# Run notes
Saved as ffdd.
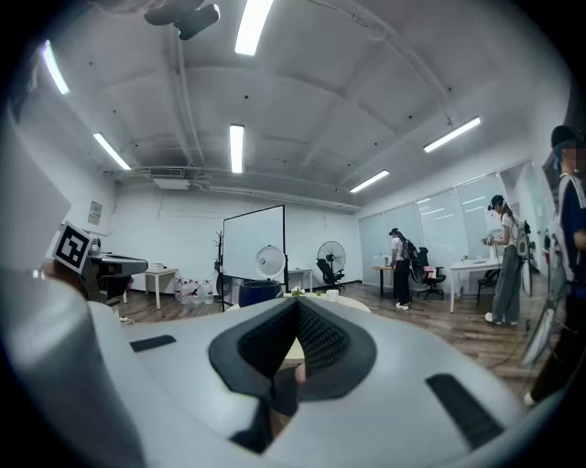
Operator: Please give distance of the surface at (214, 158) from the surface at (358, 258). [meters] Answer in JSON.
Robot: {"value_m": 5.59}
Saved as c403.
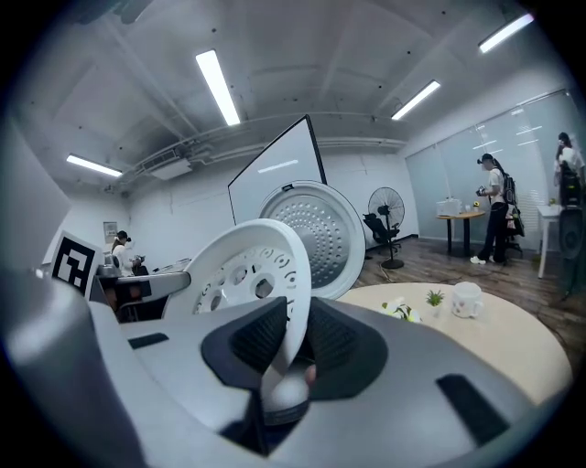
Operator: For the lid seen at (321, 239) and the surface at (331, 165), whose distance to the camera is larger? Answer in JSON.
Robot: {"value": "surface at (331, 165)"}
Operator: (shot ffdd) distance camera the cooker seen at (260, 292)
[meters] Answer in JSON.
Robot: {"value_m": 0.75}
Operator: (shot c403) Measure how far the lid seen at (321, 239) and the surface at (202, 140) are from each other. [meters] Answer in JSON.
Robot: {"value_m": 3.36}
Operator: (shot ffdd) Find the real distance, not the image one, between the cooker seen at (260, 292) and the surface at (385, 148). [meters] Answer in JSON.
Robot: {"value_m": 3.88}
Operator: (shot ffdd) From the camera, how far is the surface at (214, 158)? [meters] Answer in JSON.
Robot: {"value_m": 3.11}
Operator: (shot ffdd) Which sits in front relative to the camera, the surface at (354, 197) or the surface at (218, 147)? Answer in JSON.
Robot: {"value": "surface at (218, 147)"}
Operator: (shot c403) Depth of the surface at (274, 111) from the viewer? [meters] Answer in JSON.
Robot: {"value_m": 2.52}
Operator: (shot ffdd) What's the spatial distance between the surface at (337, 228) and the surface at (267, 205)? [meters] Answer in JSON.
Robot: {"value_m": 2.50}
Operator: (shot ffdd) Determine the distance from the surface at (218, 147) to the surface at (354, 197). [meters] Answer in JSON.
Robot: {"value_m": 4.69}
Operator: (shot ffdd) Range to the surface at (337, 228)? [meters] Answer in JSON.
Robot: {"value_m": 4.75}
